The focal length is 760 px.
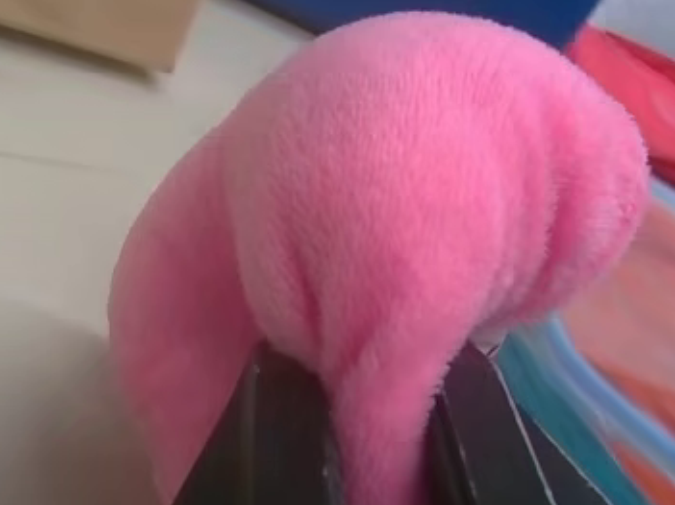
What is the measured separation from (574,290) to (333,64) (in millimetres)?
37

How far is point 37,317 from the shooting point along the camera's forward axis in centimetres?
15.5

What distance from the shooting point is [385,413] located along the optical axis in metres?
0.07

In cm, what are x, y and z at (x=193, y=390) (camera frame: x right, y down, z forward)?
(-1.9, 1.8, 9.5)

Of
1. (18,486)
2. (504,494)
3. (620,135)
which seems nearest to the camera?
(504,494)

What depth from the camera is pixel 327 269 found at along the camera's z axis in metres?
0.07

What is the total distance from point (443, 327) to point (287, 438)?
1.7cm

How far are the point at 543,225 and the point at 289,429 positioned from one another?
34 mm

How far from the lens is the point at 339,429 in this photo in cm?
6.7

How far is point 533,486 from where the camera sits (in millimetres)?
62

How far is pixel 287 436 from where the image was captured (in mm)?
63

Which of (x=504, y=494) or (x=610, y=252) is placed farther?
(x=610, y=252)

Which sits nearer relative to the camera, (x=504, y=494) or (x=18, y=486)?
(x=504, y=494)

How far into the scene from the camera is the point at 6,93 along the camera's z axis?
0.21 meters

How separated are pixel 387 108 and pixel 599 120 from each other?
0.03 m

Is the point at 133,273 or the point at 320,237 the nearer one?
the point at 320,237

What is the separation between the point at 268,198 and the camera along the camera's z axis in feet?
0.24

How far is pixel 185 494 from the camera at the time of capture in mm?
61

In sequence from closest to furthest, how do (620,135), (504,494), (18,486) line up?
(504,494) < (620,135) < (18,486)

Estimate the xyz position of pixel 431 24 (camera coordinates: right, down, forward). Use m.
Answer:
(0.010, -0.024, 0.081)

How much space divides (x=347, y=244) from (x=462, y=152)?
0.046 feet

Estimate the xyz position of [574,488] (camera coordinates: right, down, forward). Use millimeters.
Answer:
(19, 20, 63)
